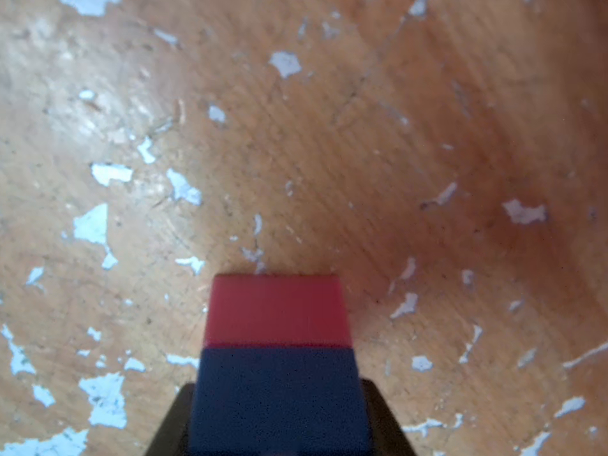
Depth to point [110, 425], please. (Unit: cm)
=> Around 13.6 cm
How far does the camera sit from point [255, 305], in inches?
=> Around 3.9 in
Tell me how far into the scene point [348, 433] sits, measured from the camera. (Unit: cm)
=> Around 8.2 cm
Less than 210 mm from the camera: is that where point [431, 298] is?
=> Yes
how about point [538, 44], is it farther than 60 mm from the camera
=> Yes
